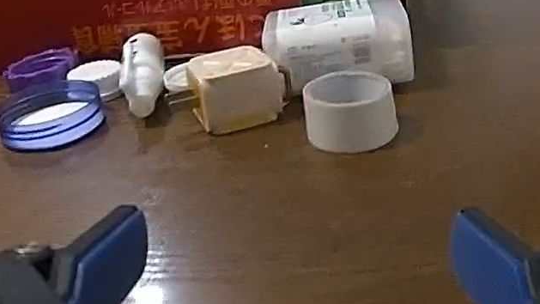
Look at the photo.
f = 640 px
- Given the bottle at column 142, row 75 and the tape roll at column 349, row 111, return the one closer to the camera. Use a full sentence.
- Measured from the camera, the closer of the bottle at column 142, row 75 and the tape roll at column 349, row 111 is the tape roll.
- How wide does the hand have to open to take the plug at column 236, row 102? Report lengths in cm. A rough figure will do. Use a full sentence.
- To grasp the plug at column 236, row 102, the gripper must open about 5 cm.
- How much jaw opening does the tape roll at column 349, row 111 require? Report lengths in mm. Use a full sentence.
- The physical width of the tape roll at column 349, row 111 comes out to 42 mm.
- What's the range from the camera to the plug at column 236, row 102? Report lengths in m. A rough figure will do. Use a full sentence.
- In this image, the depth of the plug at column 236, row 102 is roughly 0.33 m.
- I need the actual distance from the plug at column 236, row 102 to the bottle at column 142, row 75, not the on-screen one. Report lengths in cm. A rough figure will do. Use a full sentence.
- The estimated distance from the bottle at column 142, row 75 to the plug at column 236, row 102 is 7 cm.
